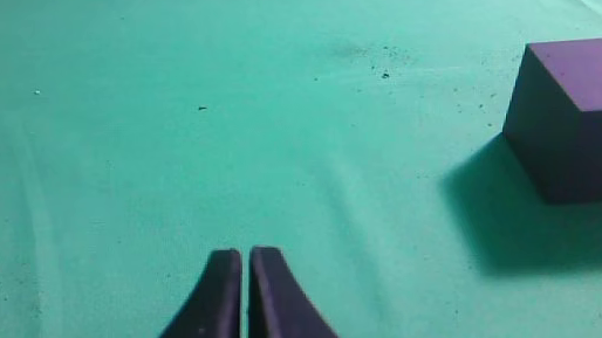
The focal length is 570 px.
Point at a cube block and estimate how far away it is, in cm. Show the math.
Position in the image: (567, 116)
Edge pixels: (556, 42), (556, 204)
Apparent span = 204 - 42 = 162 px
True span ≈ 8.5 cm
Distance = focal length × true span / apparent span = 570 × 8.5 / 162 = 29.9 cm
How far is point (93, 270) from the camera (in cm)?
29.1
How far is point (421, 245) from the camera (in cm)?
28.7
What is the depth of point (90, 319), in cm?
26.9
